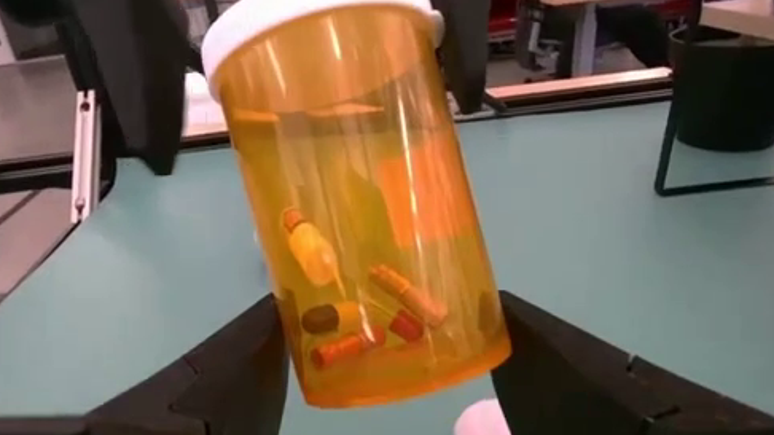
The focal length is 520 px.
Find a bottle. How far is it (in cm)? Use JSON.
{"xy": [327, 90], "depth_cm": 8.2}
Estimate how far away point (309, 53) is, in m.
0.08
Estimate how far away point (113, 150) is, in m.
0.60
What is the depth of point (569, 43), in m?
2.46
